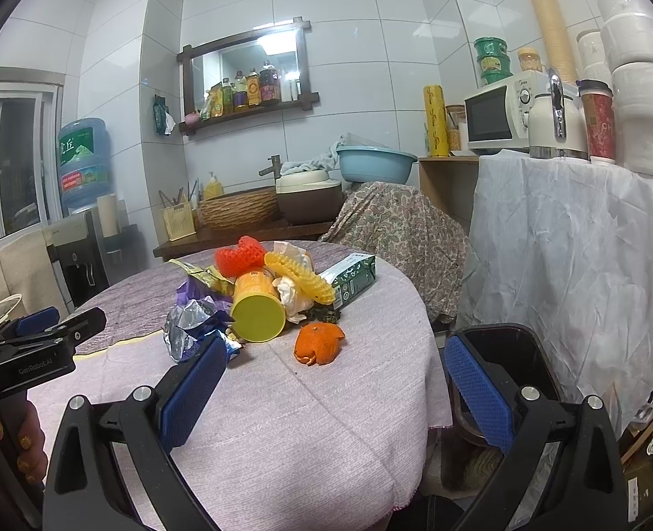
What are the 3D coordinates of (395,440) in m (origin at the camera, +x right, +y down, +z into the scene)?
(0.056, 0.146, 0.186)

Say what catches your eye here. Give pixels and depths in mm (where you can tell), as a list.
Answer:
- tipped yellow cup (256, 309): 320 mm
- black bin (502, 362)
- green carton (350, 278): 396 mm
- white-draped shelf (577, 247)
- microwave (498, 114): 668 mm
- crumpled foil wrapper (187, 326): 281 mm

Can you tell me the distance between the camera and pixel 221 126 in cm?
124.1

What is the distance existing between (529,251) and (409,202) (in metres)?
0.510

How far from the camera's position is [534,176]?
479mm

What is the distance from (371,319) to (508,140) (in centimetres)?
75.9

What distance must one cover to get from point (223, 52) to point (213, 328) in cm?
155.3

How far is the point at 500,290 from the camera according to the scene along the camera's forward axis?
635 millimetres

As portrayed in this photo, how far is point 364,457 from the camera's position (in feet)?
0.564

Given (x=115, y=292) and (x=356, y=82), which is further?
(x=356, y=82)

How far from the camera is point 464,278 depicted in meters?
0.874

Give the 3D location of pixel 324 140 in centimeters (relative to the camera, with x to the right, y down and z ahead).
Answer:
(-1.1, -63.8, 128.2)

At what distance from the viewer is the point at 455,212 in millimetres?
1330

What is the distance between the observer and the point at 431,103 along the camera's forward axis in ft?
3.372

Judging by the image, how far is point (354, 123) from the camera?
49.26 inches

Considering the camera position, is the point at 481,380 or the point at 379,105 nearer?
the point at 481,380

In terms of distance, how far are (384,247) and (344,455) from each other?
0.859 m

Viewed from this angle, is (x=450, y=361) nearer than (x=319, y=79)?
Yes
